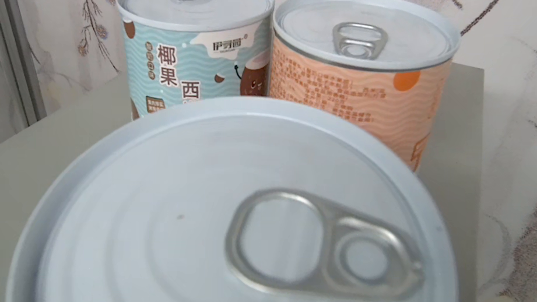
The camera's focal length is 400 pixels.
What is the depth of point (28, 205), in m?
0.16
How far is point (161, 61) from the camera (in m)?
0.17
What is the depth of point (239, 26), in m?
0.17
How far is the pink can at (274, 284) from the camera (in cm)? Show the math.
Physical span ≈ 8.5 cm
Edge pixels: (7, 284), (459, 284)
Span in pixels = 459 − 7 = 452 px
Depth = focal length × physical span / span in pixels = 400 × 8.5 / 452 = 7.5 cm
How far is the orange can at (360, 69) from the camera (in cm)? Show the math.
Physical span ≈ 6.7 cm
Edge pixels: (273, 41), (441, 96)
Span in pixels = √((441 − 273)² + (96 − 41)²) = 177 px
Depth = focal length × physical span / span in pixels = 400 × 6.7 / 177 = 15.1 cm
